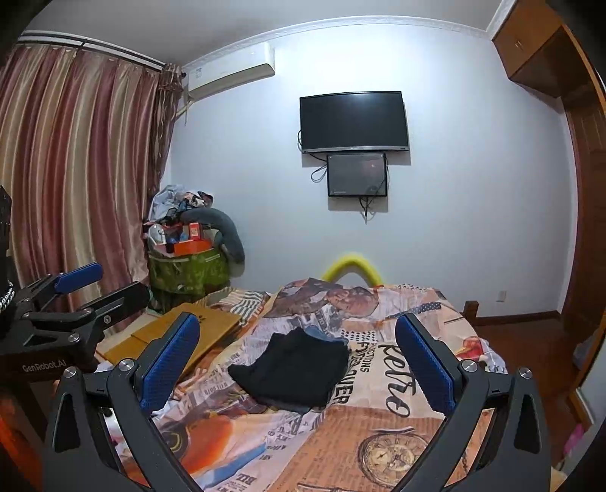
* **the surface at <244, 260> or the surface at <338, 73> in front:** the surface at <338, 73>
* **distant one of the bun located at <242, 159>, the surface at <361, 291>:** not found
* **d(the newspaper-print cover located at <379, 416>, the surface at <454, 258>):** 5 feet
